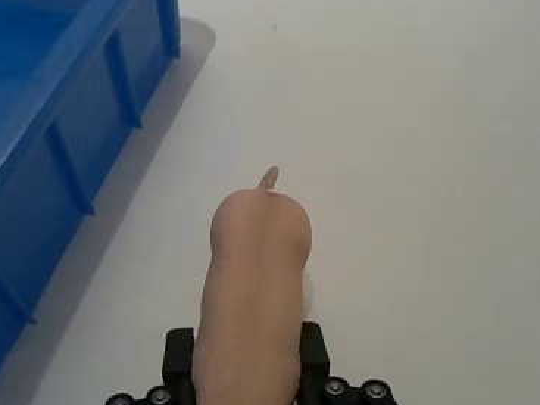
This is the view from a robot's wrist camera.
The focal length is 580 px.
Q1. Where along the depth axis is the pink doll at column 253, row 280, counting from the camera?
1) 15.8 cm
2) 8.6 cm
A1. 1

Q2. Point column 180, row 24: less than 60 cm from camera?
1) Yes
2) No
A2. 1

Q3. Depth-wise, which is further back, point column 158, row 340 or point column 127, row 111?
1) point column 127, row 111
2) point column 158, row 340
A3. 1

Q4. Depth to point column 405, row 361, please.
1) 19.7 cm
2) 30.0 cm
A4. 1

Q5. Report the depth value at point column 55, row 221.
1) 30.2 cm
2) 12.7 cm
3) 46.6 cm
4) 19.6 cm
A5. 4

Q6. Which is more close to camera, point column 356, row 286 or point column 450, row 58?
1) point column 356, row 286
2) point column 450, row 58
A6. 1

